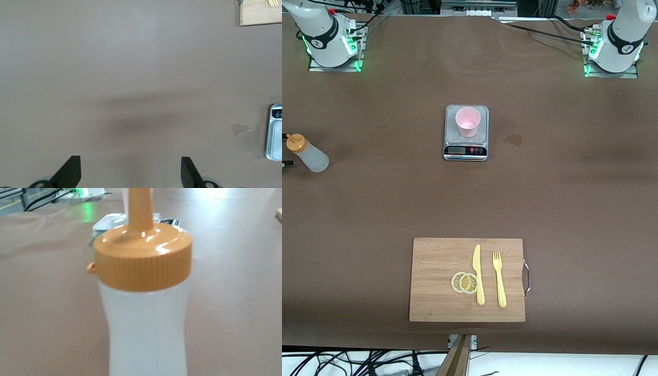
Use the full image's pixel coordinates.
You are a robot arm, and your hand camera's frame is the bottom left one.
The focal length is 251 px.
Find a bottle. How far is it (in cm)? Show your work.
Location: (145, 346)
Edge pixels: (102, 302), (187, 304)
Span in pixels = √((187 - 102)² + (304 - 302)²) = 85 px
Physical span ≈ 4.8 cm
Depth = focal length · physical span / span in pixels = 251 · 4.8 / 85 = 14.2 cm
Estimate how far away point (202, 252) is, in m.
0.512
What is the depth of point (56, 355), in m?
0.292
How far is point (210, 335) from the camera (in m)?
0.301
